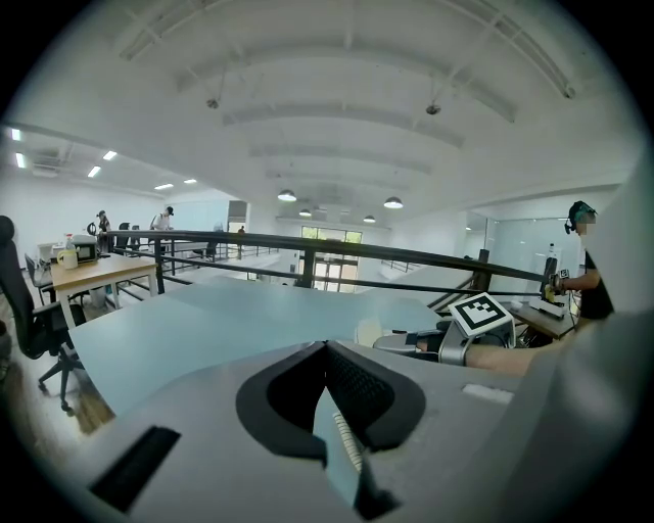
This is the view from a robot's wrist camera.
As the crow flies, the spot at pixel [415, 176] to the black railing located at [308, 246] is 5.18 m.
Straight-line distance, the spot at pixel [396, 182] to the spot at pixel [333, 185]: 2.31 m.
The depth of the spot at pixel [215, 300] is 0.56 m.
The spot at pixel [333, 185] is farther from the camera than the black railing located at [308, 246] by 4.58 m.
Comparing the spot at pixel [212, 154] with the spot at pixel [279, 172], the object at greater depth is the spot at pixel [279, 172].
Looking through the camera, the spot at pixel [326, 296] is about 0.78 m away.
